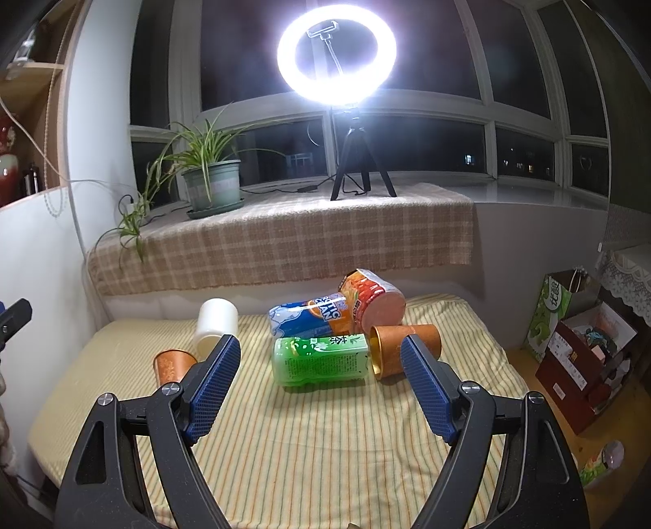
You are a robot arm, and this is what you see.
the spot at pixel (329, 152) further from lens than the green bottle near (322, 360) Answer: Yes
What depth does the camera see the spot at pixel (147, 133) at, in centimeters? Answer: ~69.2 centimeters
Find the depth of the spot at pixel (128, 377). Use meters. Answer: ~0.313 meters
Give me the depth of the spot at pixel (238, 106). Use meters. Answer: ~0.953 meters
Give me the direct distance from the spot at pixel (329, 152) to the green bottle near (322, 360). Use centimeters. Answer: ~100.5 centimeters
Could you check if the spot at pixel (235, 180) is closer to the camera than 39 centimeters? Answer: No
